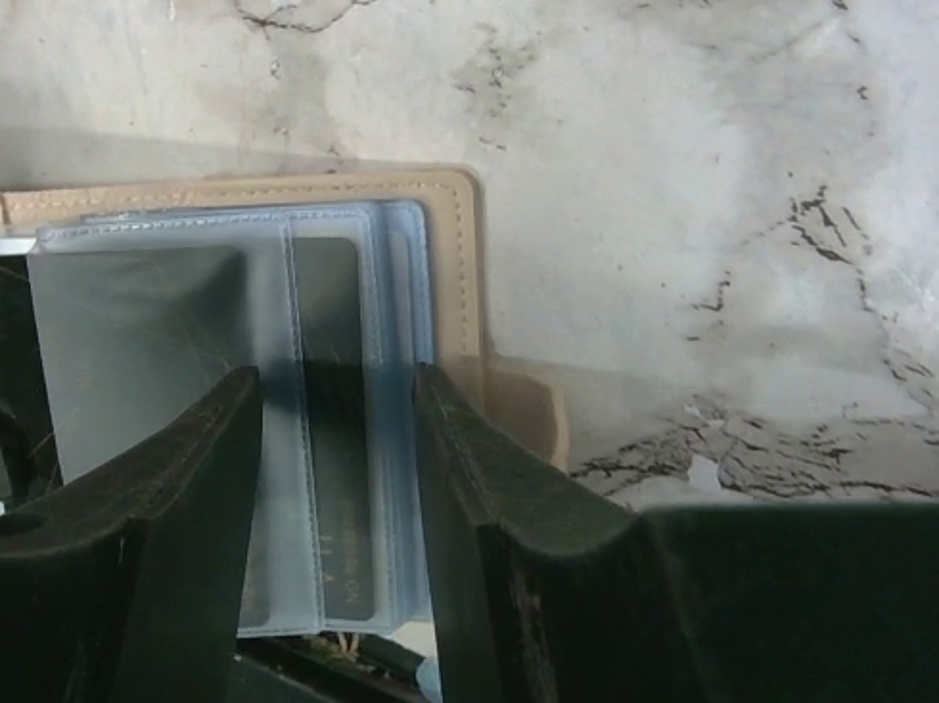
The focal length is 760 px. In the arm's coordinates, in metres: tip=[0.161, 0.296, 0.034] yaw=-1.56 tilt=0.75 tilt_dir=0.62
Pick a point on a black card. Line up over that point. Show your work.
Black card: at (326, 261)
Where the gripper would land: (339, 383)
Error right in the image ≈ -0.004 m
Error up in the image ≈ 0.024 m
Image right, in the arm's axes = (cos(yaw), sin(yaw)) = (cos(-1.56), sin(-1.56)) = (0.011, -1.000)
Image up, in the arm's axes = (-sin(yaw), cos(yaw)) = (1.000, 0.011)
Move = error right × image right + error up × image up = -0.004 × (0.011, -1.000) + 0.024 × (1.000, 0.011) = (0.024, 0.004) m
Goal = tip + move = (0.161, 0.296) + (0.024, 0.004) = (0.185, 0.300) m
Distance to move = √(0.024² + 0.004²) = 0.024 m
Lined up before the move (within 0.02 m)? 0.024 ≥ 0.02, so no
